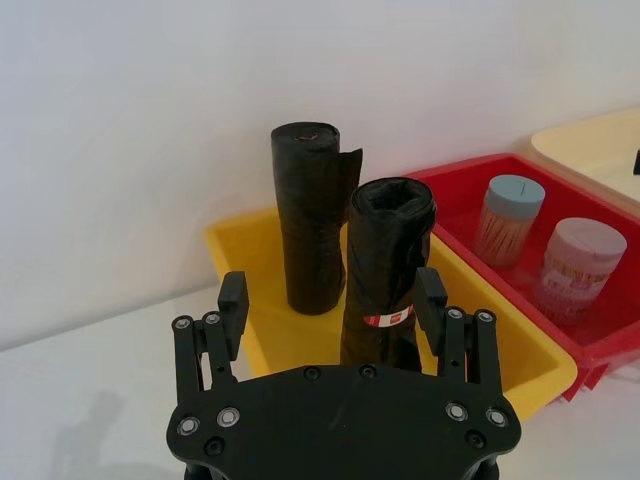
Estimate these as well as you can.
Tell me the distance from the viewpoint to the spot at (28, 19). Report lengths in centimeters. about 23.8 centimeters
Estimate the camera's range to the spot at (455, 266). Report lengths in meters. about 0.307 meters
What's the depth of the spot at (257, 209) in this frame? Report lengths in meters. about 0.380 meters
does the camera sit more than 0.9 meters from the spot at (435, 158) nope
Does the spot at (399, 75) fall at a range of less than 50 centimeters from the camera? yep
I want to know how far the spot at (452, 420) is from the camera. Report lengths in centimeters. about 10.4 centimeters
